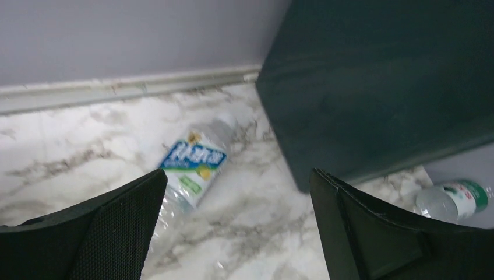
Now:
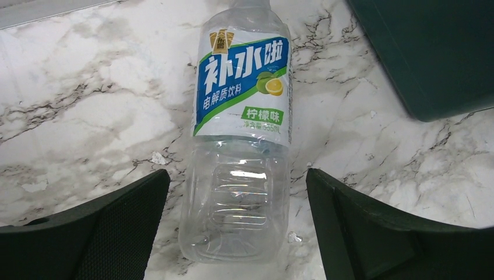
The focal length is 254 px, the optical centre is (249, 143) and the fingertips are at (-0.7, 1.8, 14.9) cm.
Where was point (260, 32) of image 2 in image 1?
[214, 145]
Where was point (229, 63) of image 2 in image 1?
[191, 151]
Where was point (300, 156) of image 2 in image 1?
[228, 210]
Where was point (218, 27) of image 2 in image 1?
[196, 130]
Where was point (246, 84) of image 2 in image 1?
[192, 166]
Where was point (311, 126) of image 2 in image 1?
[237, 192]
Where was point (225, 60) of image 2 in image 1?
[190, 149]
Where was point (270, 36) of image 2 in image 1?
[218, 149]
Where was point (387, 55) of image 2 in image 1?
[289, 152]
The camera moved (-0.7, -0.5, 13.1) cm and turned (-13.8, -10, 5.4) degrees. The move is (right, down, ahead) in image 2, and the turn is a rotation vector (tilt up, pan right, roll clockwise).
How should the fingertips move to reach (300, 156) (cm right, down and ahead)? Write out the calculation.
Match in image 1: (228, 210)
Lens distortion: small
Without the rotation = (228, 210) rotated by (13.8, 10, -5.4) degrees = (276, 147)
Parallax in x = 276 - 300 = -24 px
Pixels from centre = 276 - 249 = 27 px
Depth = (focal length * move right - pixels from centre * move ahead) / parallax = (254 * (-0.7) - 27 * 13.1) / (-24) = (-177.8 - 353.7) / (-24) = -531.5 / (-24) = 22.1 cm
Right of the camera = (x - centre x) * depth / focal length = (300 - 249) * 22.1 / 254 = 4.4 cm
Down from the camera = (y - centre y) * depth / focal length = (156 - 143) * 22.1 / 254 = 1.1 cm
From the fingertips = (right, down, depth) - fingertips = (4.4, 1.1, 22.1) - (-0.7, 1.8, 14.9) = (5.1, -0.7, 7.2) cm
Would the fingertips close on that exact spot? no
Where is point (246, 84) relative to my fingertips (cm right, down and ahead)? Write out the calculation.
Match in image 1: (192, 166)
Lens distortion: small
Without the rotation = (192, 166) rotated by (13.8, 10, -5.4) degrees = (237, 108)
Parallax in y = 108 - 84 = 24 px
Pixels from centre = 108 - 143 = -35 px
Depth = (focal length * move down - pixels from centre * move ahead) / parallax = (254 * (-0.5) - (-35) * 13.1) / 24 = (-127 - (-458.5)) / 24 = 331.5 / 24 = 13.8 cm
Right of the camera = (x - centre x) * depth / focal length = (246 - 249) * 13.8 / 254 = -0.2 cm
Down from the camera = (y - centre y) * depth / focal length = (84 - 143) * 13.8 / 254 = -3.2 cm
From the fingertips = (right, down, depth) - fingertips = (-0.2, -3.2, 13.8) - (-0.7, 1.8, 14.9) = (0.5, -5.0, -1.1) cm
Would the fingertips close on that exact spot? no
